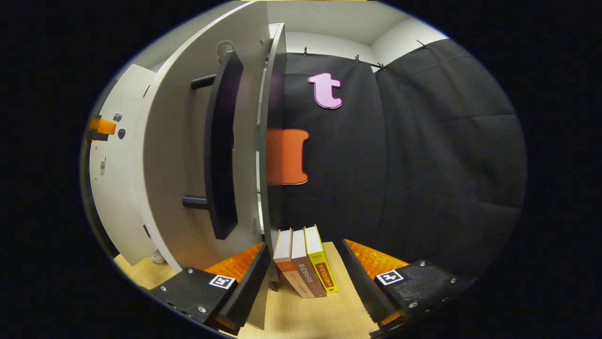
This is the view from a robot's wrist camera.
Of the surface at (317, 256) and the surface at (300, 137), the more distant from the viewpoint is the surface at (300, 137).
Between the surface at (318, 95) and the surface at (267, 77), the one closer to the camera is the surface at (267, 77).
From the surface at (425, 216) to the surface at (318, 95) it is 34.5 inches.
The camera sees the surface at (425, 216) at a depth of 20.0 inches.
